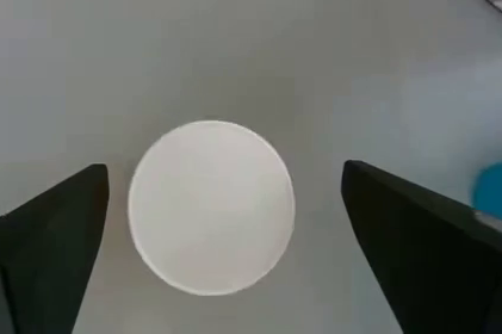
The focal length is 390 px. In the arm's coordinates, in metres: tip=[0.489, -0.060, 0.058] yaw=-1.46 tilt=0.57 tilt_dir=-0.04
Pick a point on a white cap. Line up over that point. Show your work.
White cap: at (211, 206)
Spot straight below the gripper: (234, 182)
Error right in the picture ≈ -0.008 m
Error up in the picture ≈ -0.006 m
Picture right, in the arm's axes = (cos(yaw), sin(yaw)) = (cos(-1.46), sin(-1.46)) = (0.111, -0.994)
Picture up, in the arm's axes = (-sin(yaw), cos(yaw)) = (0.994, 0.111)
Move = error right * picture right + error up * picture up = -0.008 * (0.111, -0.994) + (-0.006) * (0.994, 0.111) = (-0.007, 0.007) m
Goal = tip + move = (0.489, -0.060) + (-0.007, 0.007) = (0.482, -0.053) m
Distance to move = sqrt((-0.007)^2 + 0.007^2) = 0.010 m
Lined up before the move (within 0.02 m)? 0.010 < 0.02, so yes
